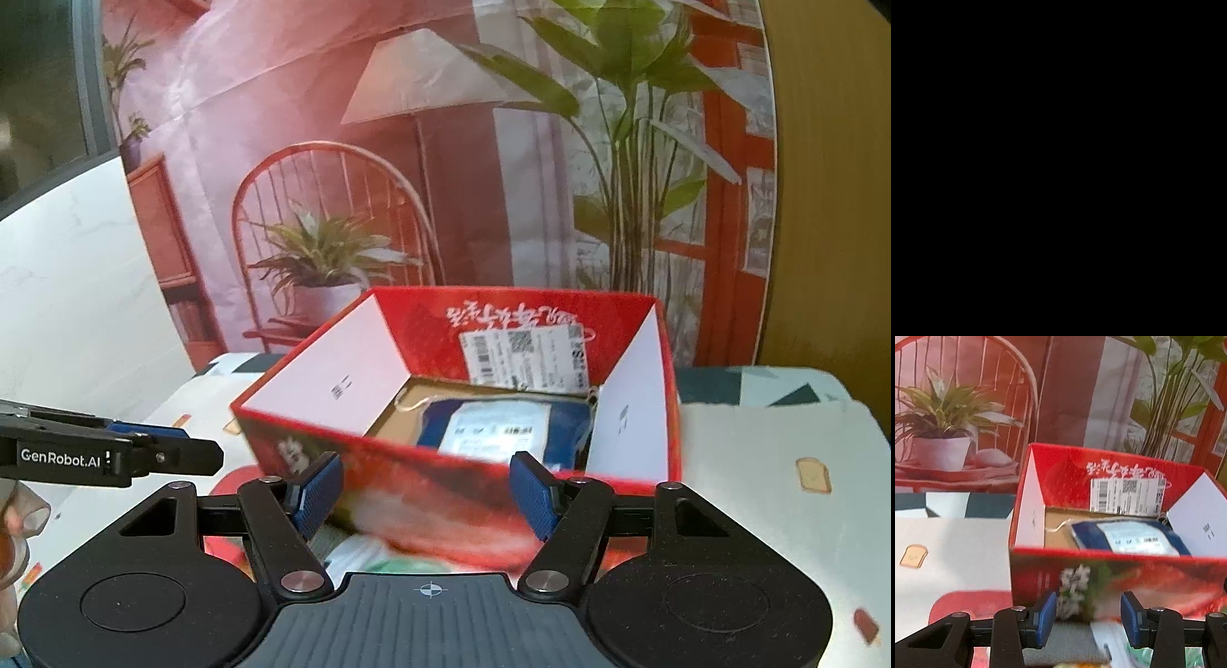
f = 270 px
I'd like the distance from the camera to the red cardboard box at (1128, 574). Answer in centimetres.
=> 22.9cm
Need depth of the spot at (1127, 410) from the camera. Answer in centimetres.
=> 54.3cm
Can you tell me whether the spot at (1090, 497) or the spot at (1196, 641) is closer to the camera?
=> The spot at (1196, 641)
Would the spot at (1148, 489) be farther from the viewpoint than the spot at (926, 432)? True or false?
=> False
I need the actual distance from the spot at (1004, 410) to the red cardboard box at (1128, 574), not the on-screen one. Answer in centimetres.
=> 42.4cm
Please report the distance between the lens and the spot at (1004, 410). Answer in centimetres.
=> 52.3cm
